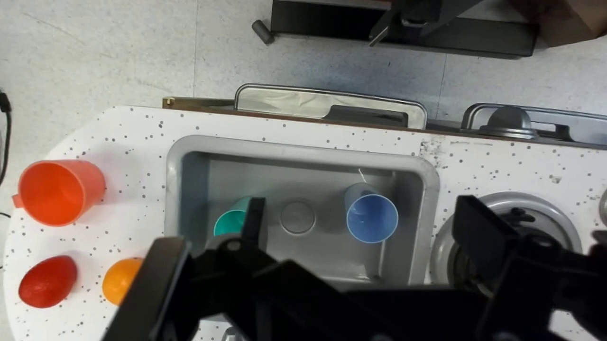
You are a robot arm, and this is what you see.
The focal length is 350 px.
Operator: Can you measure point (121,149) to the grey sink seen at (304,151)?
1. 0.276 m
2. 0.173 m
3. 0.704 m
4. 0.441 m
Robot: 2
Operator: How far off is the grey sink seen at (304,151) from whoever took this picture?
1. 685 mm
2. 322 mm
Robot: 2
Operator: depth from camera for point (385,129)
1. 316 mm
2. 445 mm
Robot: 1
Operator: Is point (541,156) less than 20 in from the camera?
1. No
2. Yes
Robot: 2
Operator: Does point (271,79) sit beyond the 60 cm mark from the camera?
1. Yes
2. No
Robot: 1
